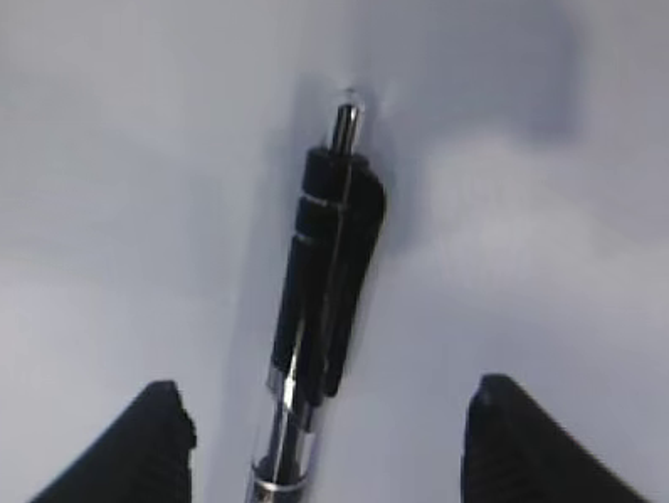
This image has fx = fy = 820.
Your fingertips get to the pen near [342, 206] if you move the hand 0.00 meters to the right, 0.02 meters up and 0.04 meters forward.
